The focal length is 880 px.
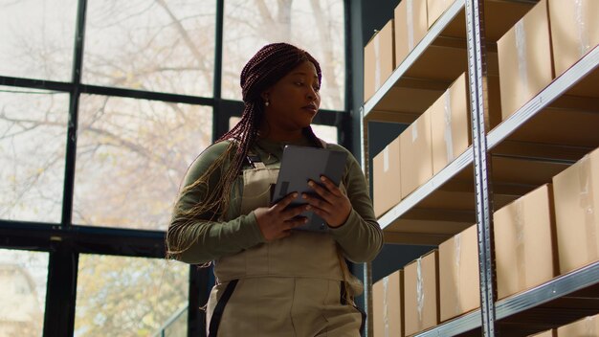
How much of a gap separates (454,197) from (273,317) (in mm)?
1575

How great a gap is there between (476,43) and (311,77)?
896 mm

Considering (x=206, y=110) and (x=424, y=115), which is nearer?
(x=424, y=115)

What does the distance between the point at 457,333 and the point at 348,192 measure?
95cm

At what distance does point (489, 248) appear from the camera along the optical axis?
2.60 m

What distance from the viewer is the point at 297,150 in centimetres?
181

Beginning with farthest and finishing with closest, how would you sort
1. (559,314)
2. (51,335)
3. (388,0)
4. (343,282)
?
(388,0) → (51,335) → (559,314) → (343,282)

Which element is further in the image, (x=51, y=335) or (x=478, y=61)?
(x=51, y=335)

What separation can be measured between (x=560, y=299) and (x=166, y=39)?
351cm

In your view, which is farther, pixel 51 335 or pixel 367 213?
pixel 51 335

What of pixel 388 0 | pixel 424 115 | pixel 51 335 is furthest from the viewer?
pixel 388 0

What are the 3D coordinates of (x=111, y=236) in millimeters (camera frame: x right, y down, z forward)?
(-1054, 383, 4926)

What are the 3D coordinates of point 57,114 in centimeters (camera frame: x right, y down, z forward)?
(-139, -31, 505)

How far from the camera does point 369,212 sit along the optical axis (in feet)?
6.81

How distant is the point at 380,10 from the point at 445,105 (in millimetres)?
2664

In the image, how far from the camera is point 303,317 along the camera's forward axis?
6.15ft

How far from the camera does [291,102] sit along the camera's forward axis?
6.77 ft

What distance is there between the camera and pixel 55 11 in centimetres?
525

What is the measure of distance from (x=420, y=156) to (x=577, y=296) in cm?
95

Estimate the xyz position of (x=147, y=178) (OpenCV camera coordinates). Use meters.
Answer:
(-0.88, 0.06, 5.10)

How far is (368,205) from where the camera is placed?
2.08 m

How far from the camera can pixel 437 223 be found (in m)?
3.65

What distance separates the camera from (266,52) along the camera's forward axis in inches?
82.4
